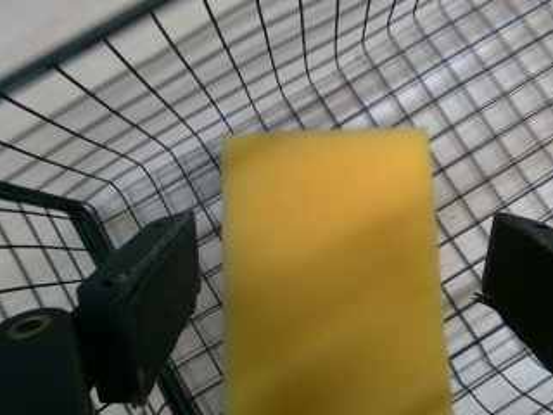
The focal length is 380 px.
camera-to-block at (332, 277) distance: 4.6 inches
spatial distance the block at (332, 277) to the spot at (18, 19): 7.3 inches
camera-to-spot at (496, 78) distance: 5.9 inches
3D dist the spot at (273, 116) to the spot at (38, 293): 4.8 inches
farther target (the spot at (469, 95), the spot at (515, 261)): The spot at (469, 95)
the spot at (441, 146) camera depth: 5.9 inches
